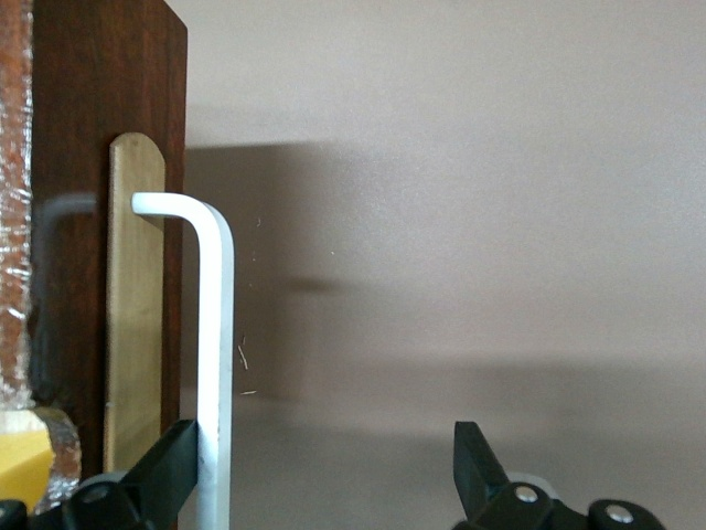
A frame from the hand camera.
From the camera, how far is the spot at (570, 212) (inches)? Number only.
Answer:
10.2
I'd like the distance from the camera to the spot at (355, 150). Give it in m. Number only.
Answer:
0.280
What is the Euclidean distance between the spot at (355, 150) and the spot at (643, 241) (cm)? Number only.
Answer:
18.4
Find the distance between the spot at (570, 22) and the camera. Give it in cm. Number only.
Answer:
25.8
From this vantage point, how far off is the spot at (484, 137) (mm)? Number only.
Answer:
267
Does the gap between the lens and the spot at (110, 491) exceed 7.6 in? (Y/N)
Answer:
N.
